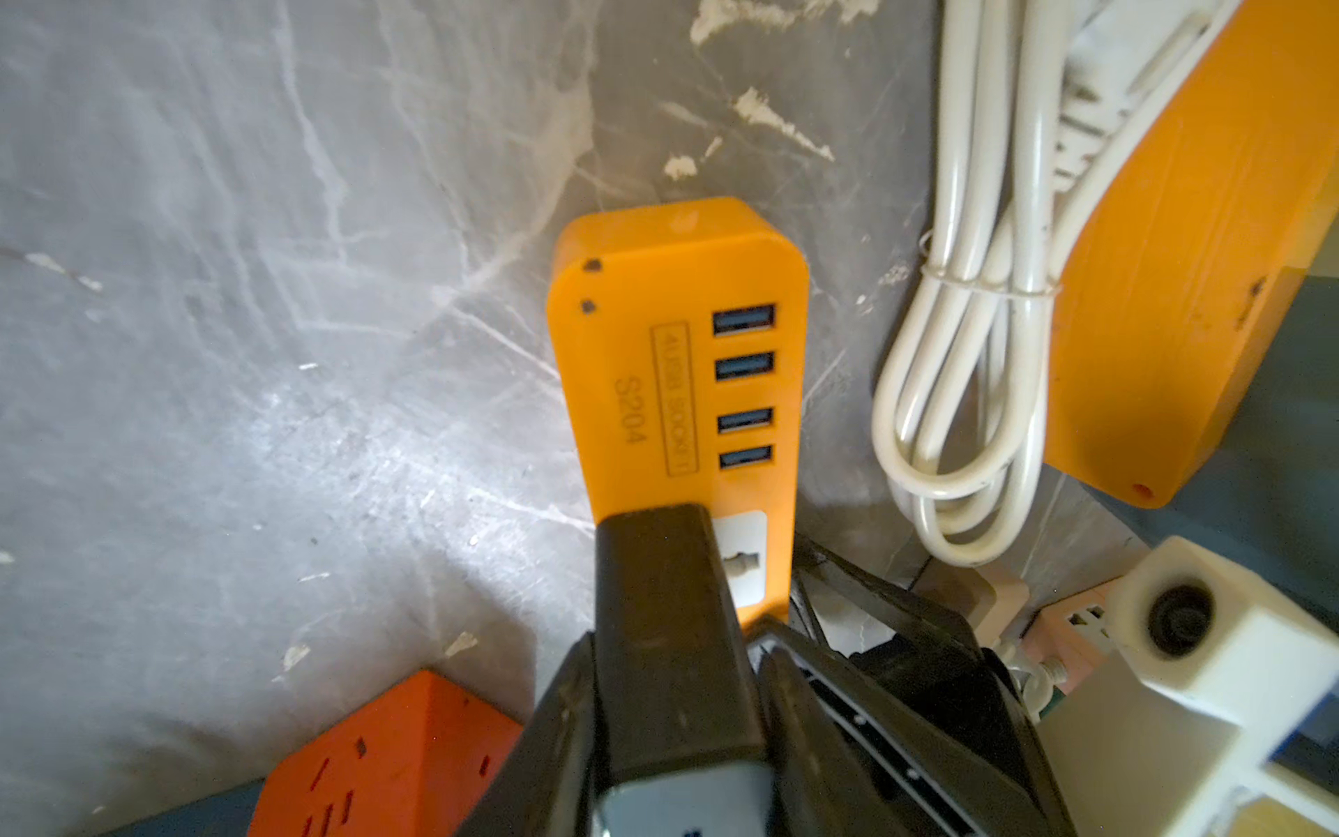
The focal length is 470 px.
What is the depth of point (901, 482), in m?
0.15
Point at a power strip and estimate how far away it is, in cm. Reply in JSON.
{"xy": [681, 283], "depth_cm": 8.1}
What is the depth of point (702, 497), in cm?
10.7
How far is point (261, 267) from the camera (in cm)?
9.0
